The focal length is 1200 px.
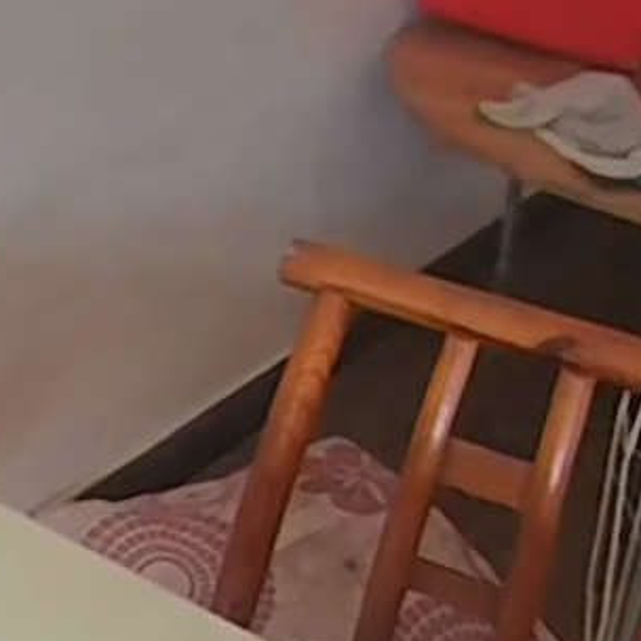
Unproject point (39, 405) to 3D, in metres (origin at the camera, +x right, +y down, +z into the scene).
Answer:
(-0.345, 0.105, 1.462)

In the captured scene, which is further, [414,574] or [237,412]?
[237,412]

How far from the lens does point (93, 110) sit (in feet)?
4.68

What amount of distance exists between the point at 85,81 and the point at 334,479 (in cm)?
59.9

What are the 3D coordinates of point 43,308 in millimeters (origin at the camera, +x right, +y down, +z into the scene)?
(-332, -13, 1439)

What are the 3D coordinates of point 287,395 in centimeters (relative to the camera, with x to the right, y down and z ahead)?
(-2.6, 6.0, 94.8)

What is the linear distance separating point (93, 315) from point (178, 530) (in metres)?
0.29

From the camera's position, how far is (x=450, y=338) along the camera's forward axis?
3.090 ft

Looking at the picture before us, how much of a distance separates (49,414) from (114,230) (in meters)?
0.24

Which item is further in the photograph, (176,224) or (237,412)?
(237,412)

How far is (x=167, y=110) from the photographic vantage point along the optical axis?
1497mm

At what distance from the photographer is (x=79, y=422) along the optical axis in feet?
4.99

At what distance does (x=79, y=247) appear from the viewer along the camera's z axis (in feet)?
4.76

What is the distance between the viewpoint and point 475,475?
3.018 ft

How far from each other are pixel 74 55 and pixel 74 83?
0.03 meters

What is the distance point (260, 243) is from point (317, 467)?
1.023ft

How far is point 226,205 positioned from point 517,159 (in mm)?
385

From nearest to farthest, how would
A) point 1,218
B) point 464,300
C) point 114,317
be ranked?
point 464,300, point 1,218, point 114,317

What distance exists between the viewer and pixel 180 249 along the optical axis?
155.4 centimetres

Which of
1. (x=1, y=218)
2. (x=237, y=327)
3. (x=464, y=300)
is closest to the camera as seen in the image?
(x=464, y=300)

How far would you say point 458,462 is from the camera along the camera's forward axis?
3.041 feet

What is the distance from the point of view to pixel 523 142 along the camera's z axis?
4.699ft

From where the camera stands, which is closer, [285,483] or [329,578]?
[285,483]
